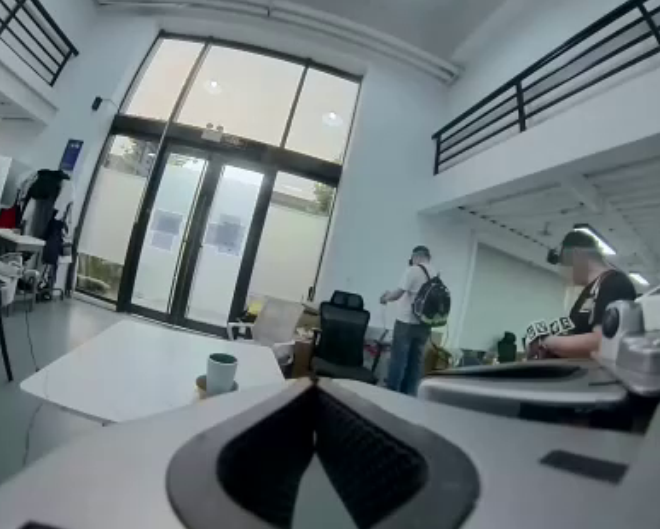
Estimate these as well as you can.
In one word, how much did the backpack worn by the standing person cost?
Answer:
Unknown
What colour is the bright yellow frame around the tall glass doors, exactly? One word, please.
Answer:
Black
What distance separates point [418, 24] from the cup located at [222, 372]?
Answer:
472 cm.
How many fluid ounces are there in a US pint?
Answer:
16 fluid ounces
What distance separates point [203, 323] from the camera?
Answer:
325 cm.
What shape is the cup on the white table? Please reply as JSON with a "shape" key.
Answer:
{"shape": "cylindrical"}
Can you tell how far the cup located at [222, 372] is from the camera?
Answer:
61 cm.
